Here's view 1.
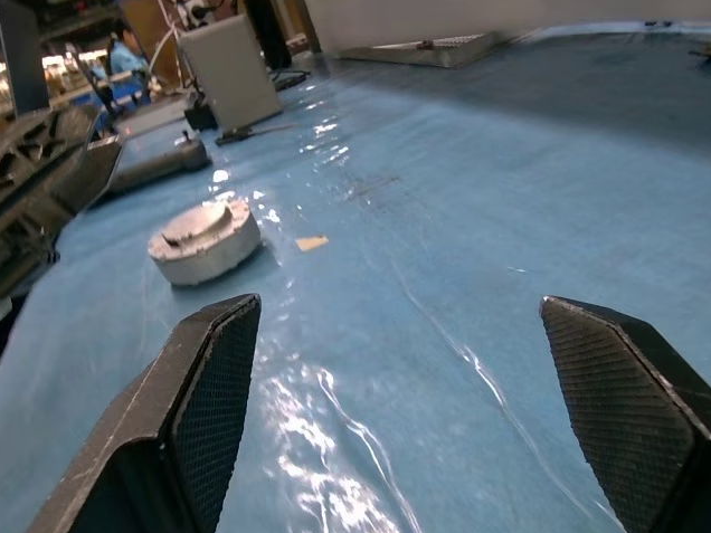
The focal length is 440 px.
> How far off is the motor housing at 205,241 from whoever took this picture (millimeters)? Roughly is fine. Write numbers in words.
three hundred thirty millimetres
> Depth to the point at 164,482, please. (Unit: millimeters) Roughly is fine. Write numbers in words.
sixty millimetres
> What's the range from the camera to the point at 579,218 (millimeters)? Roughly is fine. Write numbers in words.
two hundred seventy-two millimetres
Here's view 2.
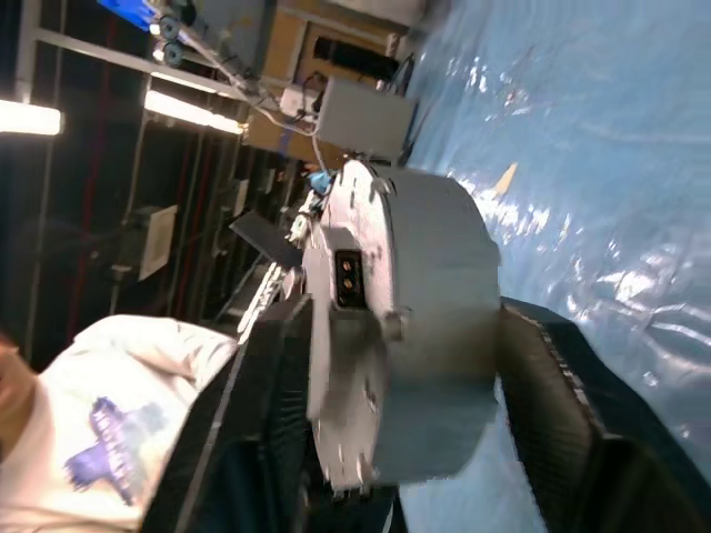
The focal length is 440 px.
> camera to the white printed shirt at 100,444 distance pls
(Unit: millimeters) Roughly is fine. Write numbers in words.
seven hundred seventy-five millimetres
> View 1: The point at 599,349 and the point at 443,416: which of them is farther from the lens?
the point at 443,416
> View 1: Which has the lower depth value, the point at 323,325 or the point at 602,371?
the point at 602,371
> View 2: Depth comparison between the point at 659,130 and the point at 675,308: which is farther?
the point at 659,130
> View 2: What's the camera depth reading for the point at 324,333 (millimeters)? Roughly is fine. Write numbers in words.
one hundred six millimetres
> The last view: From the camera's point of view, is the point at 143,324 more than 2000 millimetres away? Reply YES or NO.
NO
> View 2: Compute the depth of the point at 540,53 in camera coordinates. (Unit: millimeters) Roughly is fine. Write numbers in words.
two hundred ninety-nine millimetres
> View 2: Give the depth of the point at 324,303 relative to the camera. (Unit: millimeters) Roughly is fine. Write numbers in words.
one hundred seven millimetres
